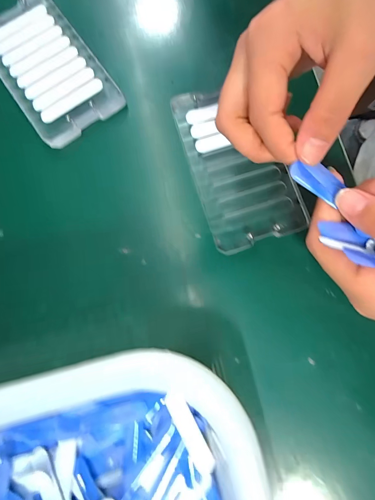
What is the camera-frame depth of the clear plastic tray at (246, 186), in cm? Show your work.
Opposite edges: (197, 92), (248, 248)
Physical span across the line of sight ≈ 12.1 cm
Span in the image = √((248 - 197)² + (248 - 92)²) = 164 px
Focal length ≈ 280 px
Distance = focal length · physical span / span in the image = 280 · 12.1 / 164 = 20.7 cm
